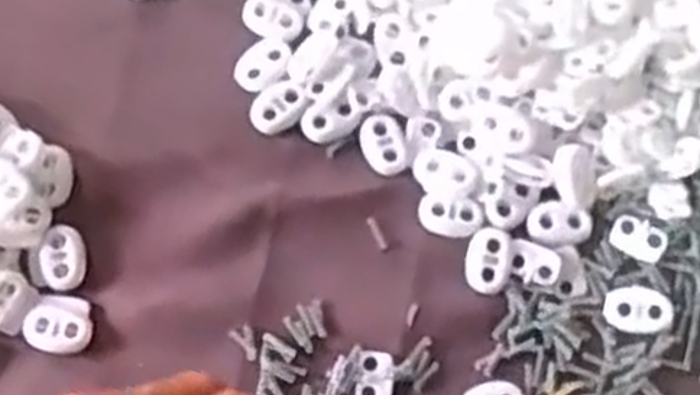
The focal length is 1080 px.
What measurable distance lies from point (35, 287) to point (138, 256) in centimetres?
3.6

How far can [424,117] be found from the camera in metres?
0.389

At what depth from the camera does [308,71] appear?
39.0cm

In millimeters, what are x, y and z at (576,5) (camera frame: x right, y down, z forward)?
(78, -66, 376)

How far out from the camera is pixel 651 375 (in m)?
0.375

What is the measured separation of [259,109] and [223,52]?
2.6 cm

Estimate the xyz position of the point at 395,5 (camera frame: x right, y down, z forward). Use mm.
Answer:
(16, -70, 392)

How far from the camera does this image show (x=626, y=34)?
378 mm

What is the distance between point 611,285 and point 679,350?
0.103 feet

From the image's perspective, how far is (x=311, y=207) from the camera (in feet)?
1.257

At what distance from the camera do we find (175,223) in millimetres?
381

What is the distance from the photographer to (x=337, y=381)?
0.370 m

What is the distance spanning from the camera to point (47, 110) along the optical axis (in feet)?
1.269

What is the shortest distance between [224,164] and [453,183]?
0.267 feet

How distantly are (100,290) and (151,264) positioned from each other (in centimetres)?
1.9

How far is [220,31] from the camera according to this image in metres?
0.397

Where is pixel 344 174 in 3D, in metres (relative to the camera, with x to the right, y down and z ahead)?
(-0.002, -0.008, 0.388)

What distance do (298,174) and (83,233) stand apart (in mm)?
79
